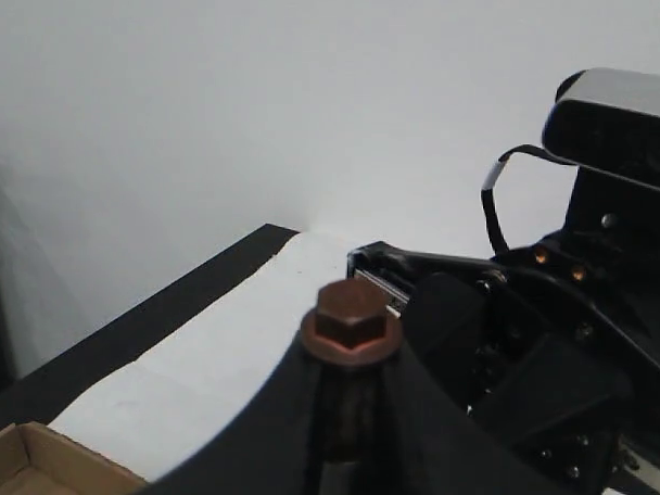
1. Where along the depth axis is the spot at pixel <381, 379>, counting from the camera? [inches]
4 in
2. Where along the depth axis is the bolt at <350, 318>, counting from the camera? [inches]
4 in
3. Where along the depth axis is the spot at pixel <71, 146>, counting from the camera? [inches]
37 in
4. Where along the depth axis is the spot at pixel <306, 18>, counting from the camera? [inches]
25 in
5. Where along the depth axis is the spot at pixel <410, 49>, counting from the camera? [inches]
23 in
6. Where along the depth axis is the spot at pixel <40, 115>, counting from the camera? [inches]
37 in
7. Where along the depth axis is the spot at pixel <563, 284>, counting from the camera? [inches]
7 in
